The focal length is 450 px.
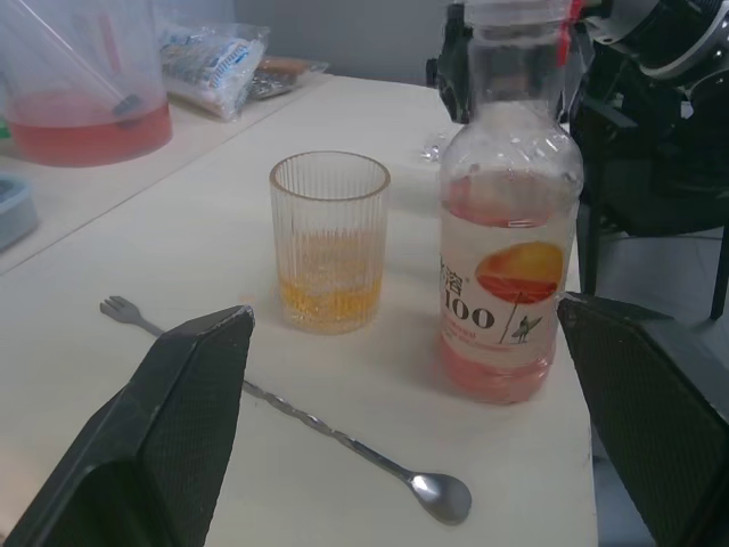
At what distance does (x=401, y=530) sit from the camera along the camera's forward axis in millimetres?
188

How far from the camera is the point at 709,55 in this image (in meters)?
0.287

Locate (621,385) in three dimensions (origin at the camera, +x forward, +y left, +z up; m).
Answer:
(0.077, -0.044, -0.019)

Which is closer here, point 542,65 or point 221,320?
point 221,320

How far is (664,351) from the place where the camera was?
6.7 centimetres

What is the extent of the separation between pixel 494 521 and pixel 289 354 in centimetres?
13.9

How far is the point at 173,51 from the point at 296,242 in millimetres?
497

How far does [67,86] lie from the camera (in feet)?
1.325

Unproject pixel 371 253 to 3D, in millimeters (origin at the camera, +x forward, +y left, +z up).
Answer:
(262, -4, 11)

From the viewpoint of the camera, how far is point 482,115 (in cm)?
18.6

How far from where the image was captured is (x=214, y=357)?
7.7cm

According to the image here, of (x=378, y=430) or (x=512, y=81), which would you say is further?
(x=378, y=430)

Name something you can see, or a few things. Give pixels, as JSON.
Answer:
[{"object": "glass", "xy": [330, 241]}]

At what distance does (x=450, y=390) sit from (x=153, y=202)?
31.1 centimetres

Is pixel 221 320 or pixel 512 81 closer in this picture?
pixel 221 320

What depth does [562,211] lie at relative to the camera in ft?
0.606

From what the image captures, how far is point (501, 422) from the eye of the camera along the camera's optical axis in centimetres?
23.3

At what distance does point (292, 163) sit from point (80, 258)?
7.35 inches
